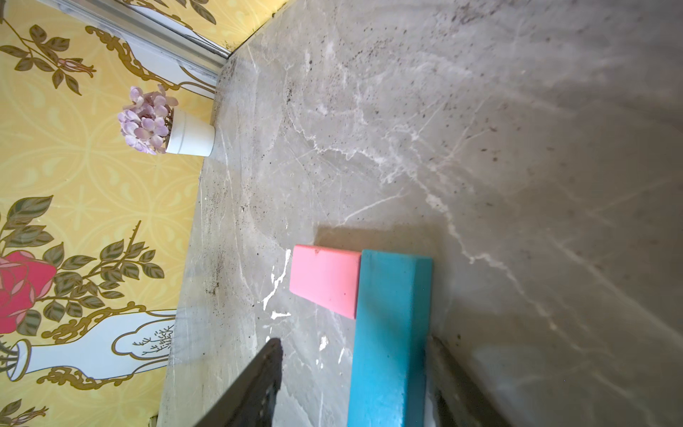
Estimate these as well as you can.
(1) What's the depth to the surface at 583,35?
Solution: 7.6 cm
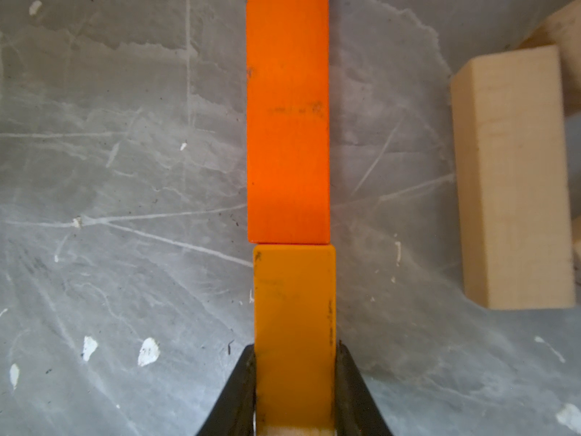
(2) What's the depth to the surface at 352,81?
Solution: 9.5 cm
